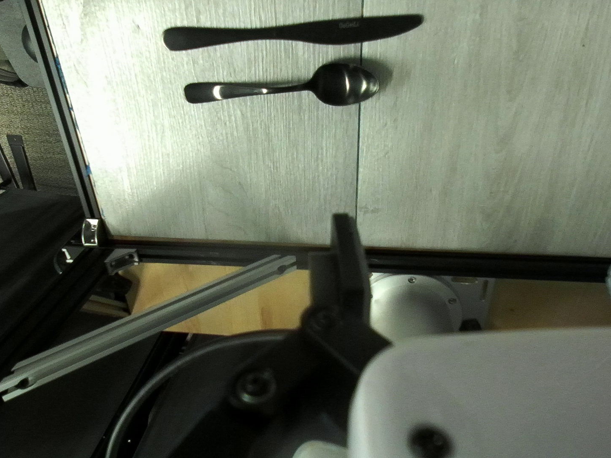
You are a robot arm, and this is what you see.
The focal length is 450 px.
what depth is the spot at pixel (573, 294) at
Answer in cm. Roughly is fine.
53 centimetres.
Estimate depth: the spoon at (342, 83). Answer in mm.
424 millimetres.
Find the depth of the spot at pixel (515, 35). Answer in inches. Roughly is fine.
16 inches.
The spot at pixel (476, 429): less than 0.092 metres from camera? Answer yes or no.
Yes.
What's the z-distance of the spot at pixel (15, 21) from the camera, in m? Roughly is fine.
0.68 metres.
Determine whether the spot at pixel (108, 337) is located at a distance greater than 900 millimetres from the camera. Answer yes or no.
No.
